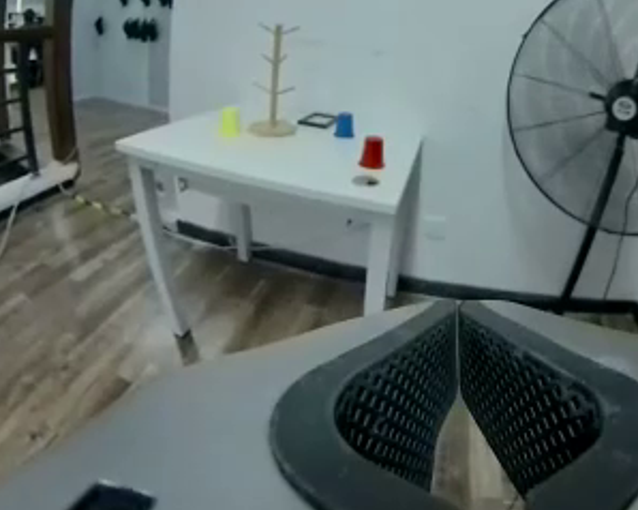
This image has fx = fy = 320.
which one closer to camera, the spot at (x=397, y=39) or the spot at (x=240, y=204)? The spot at (x=397, y=39).
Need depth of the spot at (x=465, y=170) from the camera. 1139 millimeters.
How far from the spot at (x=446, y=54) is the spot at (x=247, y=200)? 824 millimeters.
